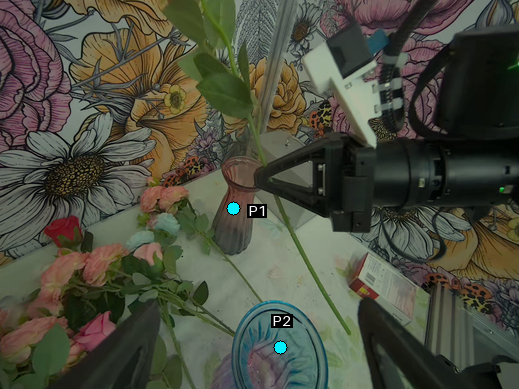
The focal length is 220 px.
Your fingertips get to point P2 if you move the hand 0.023 m to the right, 0.195 m down and 0.094 m forward.
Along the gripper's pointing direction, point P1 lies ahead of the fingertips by 0.330 m.
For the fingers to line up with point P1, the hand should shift 0.060 m to the left.
